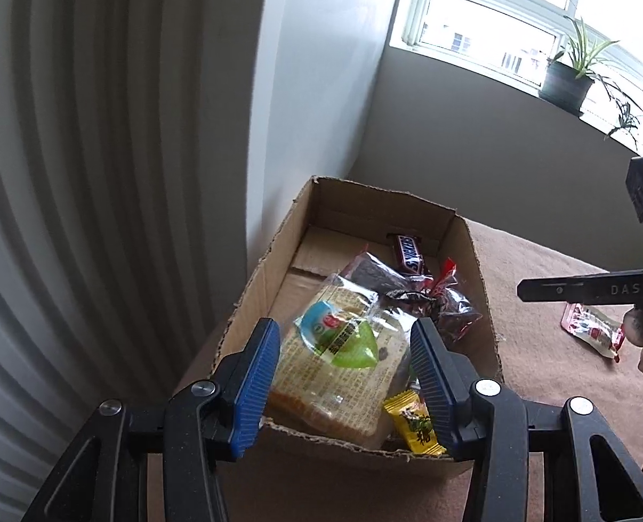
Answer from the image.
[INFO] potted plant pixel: (568, 79)
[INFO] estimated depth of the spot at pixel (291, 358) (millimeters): 191
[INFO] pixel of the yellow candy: (416, 425)
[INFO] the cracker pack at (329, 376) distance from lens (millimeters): 187
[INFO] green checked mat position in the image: Not visible
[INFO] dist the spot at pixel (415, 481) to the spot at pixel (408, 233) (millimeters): 248
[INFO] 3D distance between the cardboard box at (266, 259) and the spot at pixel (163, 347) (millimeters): 276
